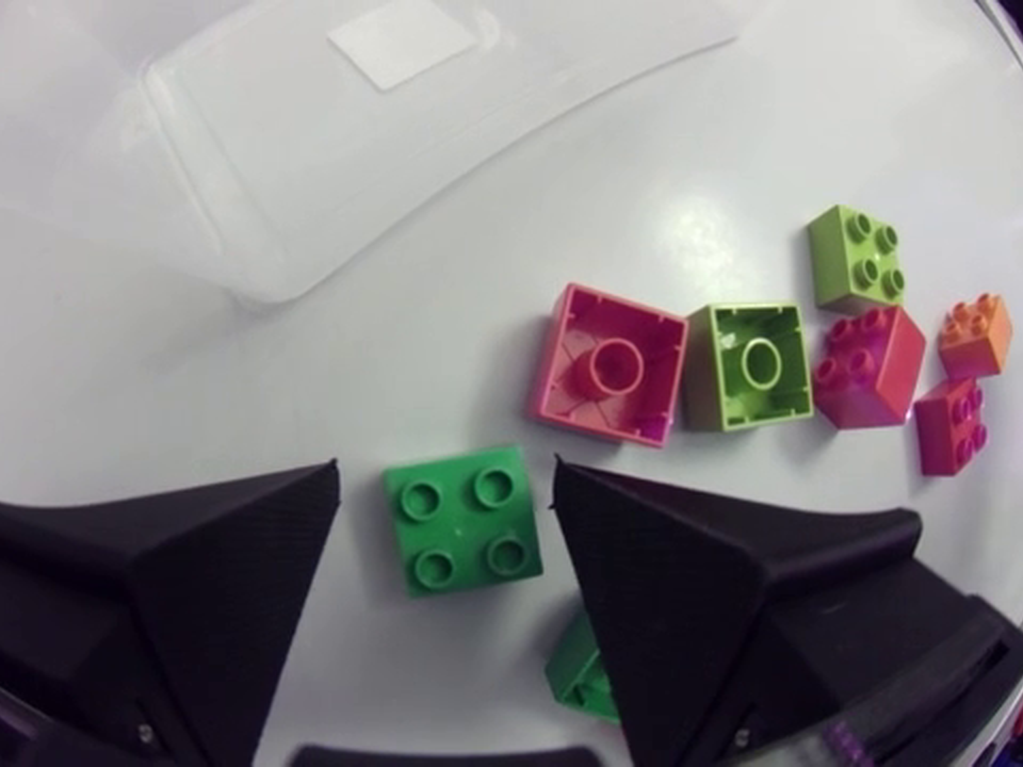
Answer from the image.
<question>Edge to edge, how wide is the green duplo brick @ column 465, row 518?
(A) 3 cm
(B) 2 cm
(C) 6 cm</question>
<answer>A</answer>
<question>What distance separates the pink brick @ column 610, row 365 from the olive-green brick @ column 751, row 367?
(A) 2 cm
(B) 4 cm
(C) 1 cm</question>
<answer>B</answer>
